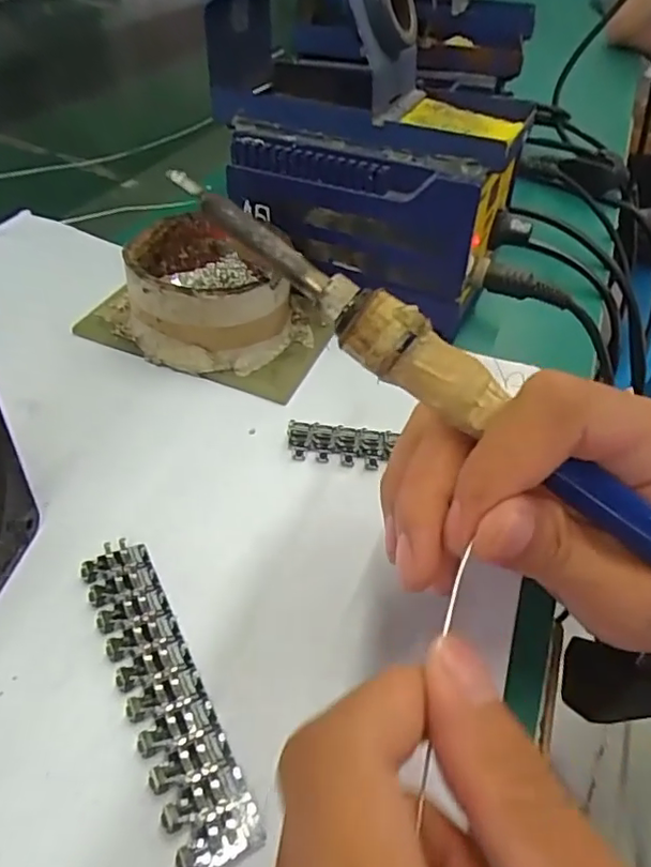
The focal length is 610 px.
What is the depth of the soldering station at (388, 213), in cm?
34.7
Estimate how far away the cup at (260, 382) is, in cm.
32.1
